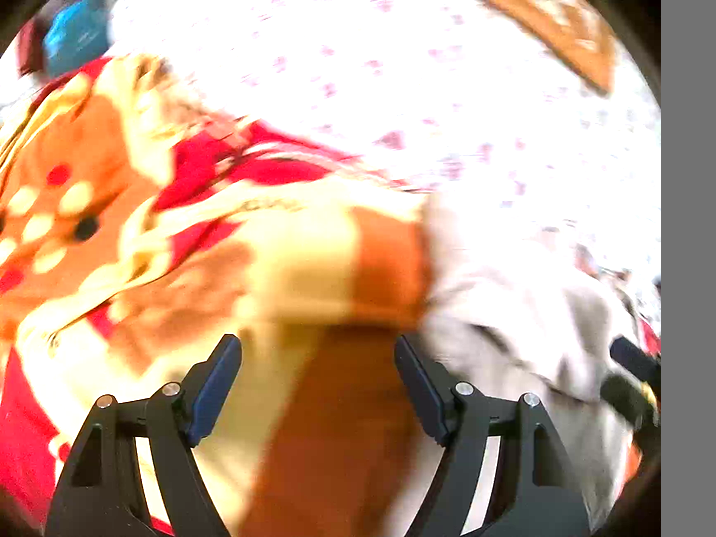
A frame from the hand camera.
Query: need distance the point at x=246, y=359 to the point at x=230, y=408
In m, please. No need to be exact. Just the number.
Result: 0.03
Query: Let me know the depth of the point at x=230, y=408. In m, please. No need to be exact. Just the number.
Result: 0.10
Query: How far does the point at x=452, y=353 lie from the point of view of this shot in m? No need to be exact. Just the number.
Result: 0.12
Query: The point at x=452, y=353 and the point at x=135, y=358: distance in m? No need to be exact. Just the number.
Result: 0.18
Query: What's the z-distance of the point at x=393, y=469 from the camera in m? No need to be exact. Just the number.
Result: 0.10
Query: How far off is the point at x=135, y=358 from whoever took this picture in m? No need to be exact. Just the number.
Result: 0.11
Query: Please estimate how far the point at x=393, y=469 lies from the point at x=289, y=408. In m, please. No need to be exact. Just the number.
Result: 0.06
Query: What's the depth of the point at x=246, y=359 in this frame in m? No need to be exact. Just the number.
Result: 0.12
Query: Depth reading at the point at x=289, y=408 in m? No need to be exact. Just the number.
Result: 0.11
